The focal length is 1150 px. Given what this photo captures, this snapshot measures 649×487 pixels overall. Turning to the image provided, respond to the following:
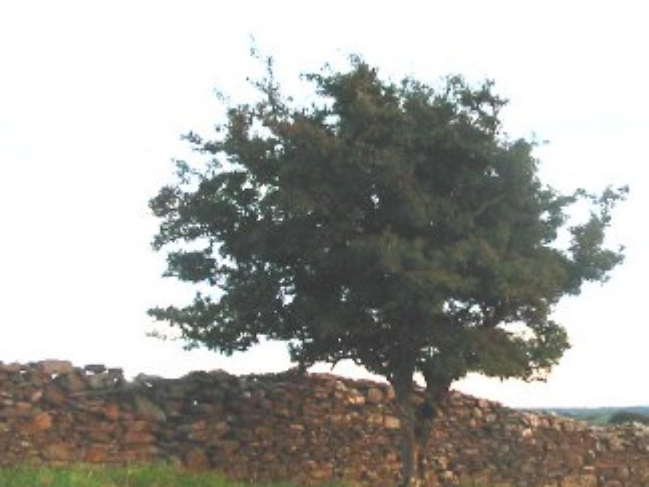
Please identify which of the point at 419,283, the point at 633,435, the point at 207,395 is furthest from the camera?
the point at 633,435

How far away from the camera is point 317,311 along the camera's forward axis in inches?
579

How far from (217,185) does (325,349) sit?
8.53 feet

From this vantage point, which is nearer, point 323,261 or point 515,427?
point 323,261

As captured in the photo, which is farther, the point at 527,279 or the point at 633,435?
the point at 633,435

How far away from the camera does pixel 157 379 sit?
54.9 ft

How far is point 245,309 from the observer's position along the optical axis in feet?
49.3

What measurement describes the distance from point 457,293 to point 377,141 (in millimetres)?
2237

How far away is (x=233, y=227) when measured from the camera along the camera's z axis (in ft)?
50.5

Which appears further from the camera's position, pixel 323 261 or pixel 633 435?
pixel 633 435

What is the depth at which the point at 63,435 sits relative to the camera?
1550 cm

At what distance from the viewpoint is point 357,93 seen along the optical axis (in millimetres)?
14549

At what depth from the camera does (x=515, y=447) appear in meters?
19.6

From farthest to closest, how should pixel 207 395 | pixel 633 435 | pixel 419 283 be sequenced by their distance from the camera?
pixel 633 435 > pixel 207 395 > pixel 419 283

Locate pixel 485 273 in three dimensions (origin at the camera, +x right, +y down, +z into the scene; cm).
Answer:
(209, 39, 1479)

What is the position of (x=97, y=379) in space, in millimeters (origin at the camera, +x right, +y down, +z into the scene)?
(-3115, 1880, 16155)

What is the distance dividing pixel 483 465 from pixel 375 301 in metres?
5.58

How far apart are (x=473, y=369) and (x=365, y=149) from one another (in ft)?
10.7

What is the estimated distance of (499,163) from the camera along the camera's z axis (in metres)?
15.1

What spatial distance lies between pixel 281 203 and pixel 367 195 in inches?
52.2

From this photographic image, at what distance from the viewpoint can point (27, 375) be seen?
15.6 meters

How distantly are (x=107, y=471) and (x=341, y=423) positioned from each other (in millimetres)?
4114

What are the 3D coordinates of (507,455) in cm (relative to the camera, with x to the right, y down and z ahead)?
(313, 363, 1941)
